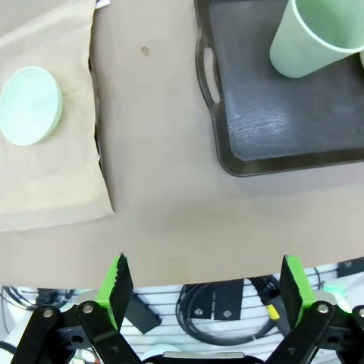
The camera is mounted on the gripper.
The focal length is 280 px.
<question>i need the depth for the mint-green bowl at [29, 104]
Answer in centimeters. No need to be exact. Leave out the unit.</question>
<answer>38</answer>
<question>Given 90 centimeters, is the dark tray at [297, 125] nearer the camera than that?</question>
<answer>yep</answer>
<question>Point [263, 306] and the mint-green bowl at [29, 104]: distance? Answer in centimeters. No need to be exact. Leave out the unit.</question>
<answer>61</answer>
